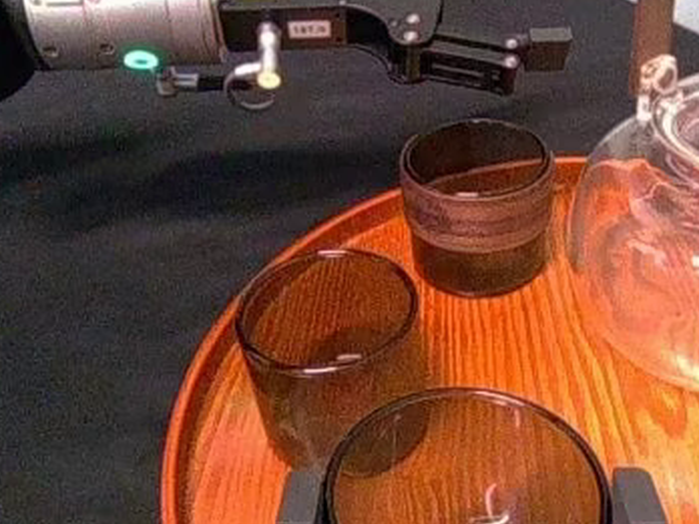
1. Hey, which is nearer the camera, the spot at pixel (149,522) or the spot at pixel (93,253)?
the spot at pixel (149,522)
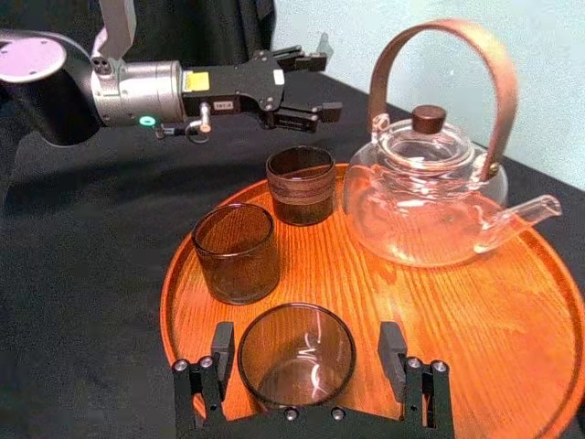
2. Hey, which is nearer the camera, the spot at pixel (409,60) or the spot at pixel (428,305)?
the spot at pixel (428,305)
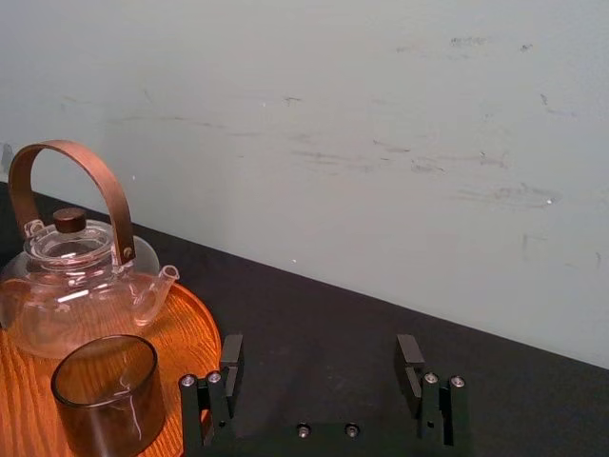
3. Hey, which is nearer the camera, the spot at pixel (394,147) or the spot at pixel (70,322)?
the spot at pixel (70,322)
